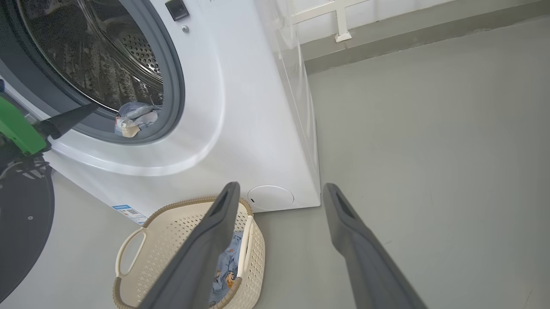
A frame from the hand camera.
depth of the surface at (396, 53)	34.2 inches
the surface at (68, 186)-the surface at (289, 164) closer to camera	the surface at (289, 164)
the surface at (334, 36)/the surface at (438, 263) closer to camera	the surface at (438, 263)
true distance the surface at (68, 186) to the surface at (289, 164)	48.7 inches
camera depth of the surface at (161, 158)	16.9 inches
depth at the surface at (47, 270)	26.4 inches
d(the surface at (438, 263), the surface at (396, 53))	32.7 inches
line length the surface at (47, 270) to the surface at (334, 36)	56.6 inches
